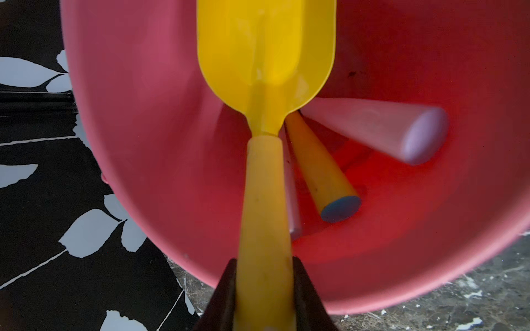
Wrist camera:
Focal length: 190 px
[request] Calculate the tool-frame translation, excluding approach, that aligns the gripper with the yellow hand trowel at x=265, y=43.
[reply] right by 3 millimetres, then up by 96 millimetres
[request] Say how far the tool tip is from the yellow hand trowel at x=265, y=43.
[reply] 109 millimetres
